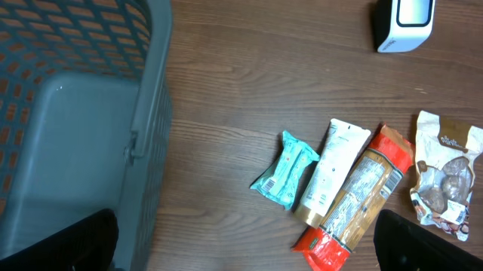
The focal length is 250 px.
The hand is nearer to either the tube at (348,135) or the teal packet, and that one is the teal packet.
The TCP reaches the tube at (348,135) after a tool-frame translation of 20.1 cm right, 13.3 cm down and 34.9 cm forward.
